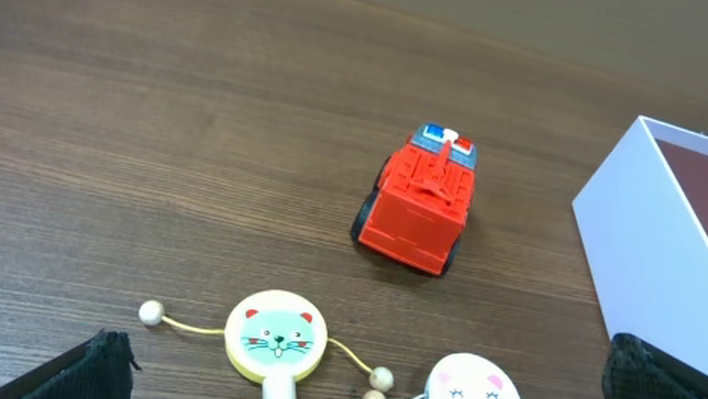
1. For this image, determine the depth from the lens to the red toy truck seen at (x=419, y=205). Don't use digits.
two hundred fifty-two millimetres
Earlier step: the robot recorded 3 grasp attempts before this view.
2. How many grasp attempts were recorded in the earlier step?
The robot recorded 3 grasp attempts.
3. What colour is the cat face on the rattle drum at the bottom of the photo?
Mint green
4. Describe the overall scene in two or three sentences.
A toy vehicle with a light bar on its roof sits on a brown wood-grain table. Near the bottom are two rattle-drum style toys with animal faces, one only partly in view, and a white open box stands at the right edge. Dark gripper fingers show at the lower left and lower right corners.
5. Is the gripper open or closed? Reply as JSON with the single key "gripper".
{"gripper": "open"}
